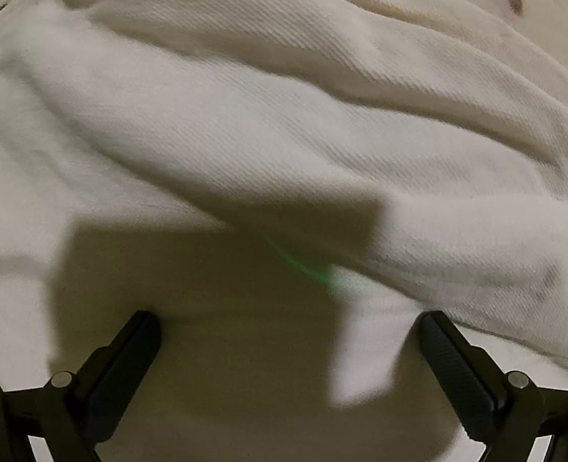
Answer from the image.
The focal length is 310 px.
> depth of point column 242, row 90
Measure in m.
Approximately 0.088 meters
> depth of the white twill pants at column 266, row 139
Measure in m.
Approximately 0.088 meters
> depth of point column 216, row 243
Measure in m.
Approximately 0.102 meters
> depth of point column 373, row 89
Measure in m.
Approximately 0.083 meters
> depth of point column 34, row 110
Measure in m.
Approximately 0.093 meters
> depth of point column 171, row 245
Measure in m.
Approximately 0.103 meters
